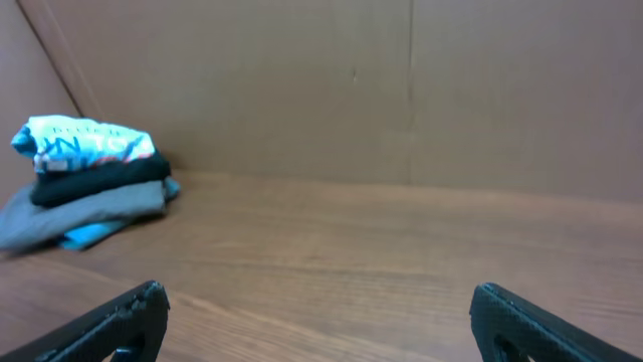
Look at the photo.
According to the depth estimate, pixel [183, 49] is 69.5 centimetres from the camera.
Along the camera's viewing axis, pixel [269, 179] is 76.3 centimetres out.
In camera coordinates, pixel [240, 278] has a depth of 46.1 centimetres.
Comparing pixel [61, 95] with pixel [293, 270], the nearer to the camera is pixel [293, 270].
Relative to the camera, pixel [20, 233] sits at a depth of 55.5 centimetres.
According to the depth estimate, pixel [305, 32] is 59.2 centimetres from the camera.
